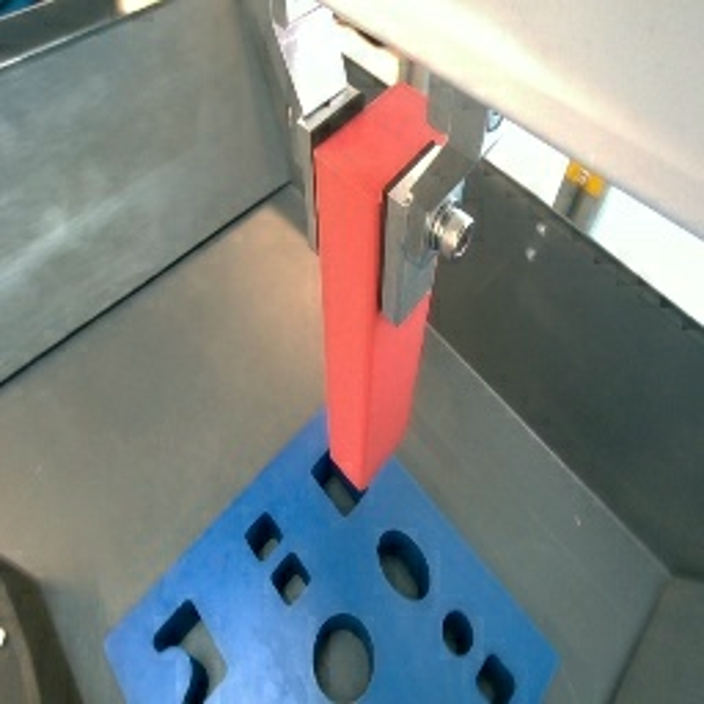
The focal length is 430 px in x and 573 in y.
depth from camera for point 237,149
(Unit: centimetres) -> 55.1 cm
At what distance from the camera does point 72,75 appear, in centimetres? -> 43.3 cm
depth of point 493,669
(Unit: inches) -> 12.2 in
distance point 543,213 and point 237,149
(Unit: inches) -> 14.7 in
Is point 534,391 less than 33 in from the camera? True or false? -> true
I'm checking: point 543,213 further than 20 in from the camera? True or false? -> false
